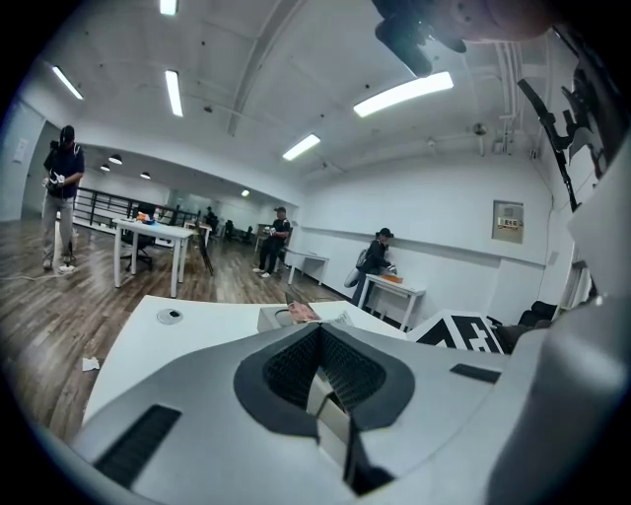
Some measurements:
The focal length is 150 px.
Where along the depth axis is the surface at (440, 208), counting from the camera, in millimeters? 1917 mm
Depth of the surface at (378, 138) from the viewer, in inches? 92.9 in
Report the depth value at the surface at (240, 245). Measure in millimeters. 5617 mm
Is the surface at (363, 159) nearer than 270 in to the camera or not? yep
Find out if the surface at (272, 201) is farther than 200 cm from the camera yep
